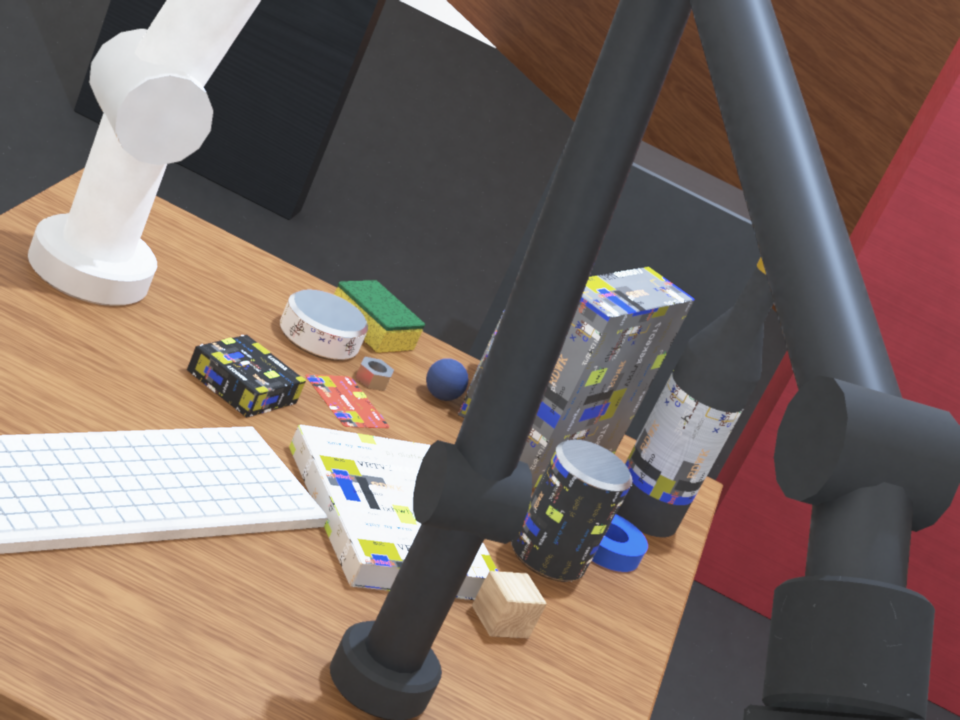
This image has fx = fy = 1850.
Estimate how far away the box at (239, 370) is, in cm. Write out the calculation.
Actual size ≈ 9.4 cm
Endpoints: (205, 344), (286, 406)
Apparent size = √((286 − 205)² + (406 − 344)²) = 102 px
Distance = focal length × actual size / apparent size = 1850 × 9.4 / 102 = 170.5 cm
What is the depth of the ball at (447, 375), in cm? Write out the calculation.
Actual size ≈ 4.1 cm
Endpoints: (447, 359), (447, 400)
Apparent size = 400 − 359 = 41 px
Distance = focal length × actual size / apparent size = 1850 × 4.1 / 41 = 185.0 cm
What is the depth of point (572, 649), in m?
1.572
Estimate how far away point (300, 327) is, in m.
1.832
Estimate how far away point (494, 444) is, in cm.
130.6
